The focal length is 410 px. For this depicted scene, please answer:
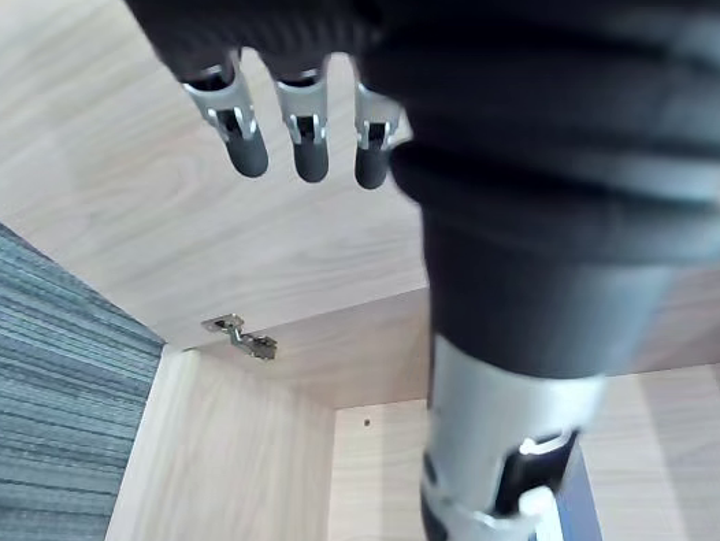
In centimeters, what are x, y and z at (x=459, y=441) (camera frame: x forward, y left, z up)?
(8.7, -2.1, -3.6)

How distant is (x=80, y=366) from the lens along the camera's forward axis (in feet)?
1.69

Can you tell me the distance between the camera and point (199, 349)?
1.890ft

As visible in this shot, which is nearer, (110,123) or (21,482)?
(110,123)

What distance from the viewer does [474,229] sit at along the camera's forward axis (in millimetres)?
58

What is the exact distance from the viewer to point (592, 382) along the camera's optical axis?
0.07 metres

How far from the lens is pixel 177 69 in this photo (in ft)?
0.28

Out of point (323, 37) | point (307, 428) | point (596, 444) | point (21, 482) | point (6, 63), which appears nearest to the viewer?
point (323, 37)

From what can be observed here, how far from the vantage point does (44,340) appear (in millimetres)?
489

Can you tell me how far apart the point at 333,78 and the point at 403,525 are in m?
0.67

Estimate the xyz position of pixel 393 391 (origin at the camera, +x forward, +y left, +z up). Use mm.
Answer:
(700, -56, -201)

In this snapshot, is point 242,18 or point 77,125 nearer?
point 242,18

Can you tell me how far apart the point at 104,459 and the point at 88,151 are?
384 mm

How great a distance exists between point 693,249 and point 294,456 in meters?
0.73

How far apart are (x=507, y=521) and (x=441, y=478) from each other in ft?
0.06

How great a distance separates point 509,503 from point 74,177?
417mm

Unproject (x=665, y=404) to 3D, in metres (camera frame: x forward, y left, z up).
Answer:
(0.548, -0.406, -0.177)

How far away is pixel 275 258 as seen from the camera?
0.39 m

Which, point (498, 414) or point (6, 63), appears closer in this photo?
point (498, 414)

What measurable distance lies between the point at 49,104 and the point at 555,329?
387 mm

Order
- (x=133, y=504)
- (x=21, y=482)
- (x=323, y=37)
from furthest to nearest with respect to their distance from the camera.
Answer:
(x=133, y=504) > (x=21, y=482) > (x=323, y=37)

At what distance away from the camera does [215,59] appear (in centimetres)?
8.1

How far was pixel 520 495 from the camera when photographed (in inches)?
3.53
